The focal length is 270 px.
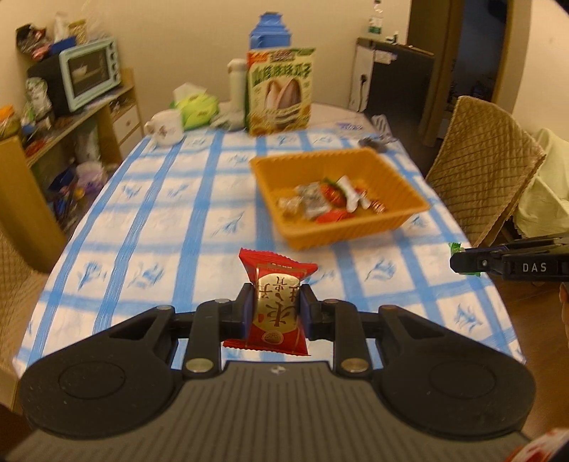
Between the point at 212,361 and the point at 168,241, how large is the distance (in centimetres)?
38.9

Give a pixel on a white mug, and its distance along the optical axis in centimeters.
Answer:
[166, 127], 63.0 centimeters

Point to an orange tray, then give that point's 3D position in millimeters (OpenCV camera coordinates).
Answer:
(416, 202), at (247, -39, 427)

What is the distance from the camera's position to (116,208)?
473mm

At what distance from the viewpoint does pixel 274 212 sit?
37.5 cm

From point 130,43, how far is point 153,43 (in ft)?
0.48

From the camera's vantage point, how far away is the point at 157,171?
57.3cm

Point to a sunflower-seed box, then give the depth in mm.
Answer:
(280, 90), 641 mm

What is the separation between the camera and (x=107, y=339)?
62 millimetres

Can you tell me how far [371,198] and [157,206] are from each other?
42.8 cm

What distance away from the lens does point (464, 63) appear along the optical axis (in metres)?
2.68

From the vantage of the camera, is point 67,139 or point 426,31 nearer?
point 67,139

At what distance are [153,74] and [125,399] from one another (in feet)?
5.18

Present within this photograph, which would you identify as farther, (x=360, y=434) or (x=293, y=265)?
(x=293, y=265)

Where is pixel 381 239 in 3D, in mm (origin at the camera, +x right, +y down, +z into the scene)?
(180, 25, 434)

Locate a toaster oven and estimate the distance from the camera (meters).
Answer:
(90, 76), 0.907 meters

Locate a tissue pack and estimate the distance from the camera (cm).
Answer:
(193, 106), 72.4 cm

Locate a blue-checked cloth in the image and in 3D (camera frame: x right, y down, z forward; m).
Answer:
(170, 227), at (-0.187, 0.005, 0.438)

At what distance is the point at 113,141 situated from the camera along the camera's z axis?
111.5 cm

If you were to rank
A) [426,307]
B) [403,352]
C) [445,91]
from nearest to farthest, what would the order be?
1. [403,352]
2. [426,307]
3. [445,91]

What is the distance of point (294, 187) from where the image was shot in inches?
20.87

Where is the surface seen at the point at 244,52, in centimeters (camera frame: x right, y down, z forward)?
(-16.7, -88.2, 114.3)

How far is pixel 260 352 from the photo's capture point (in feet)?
0.93
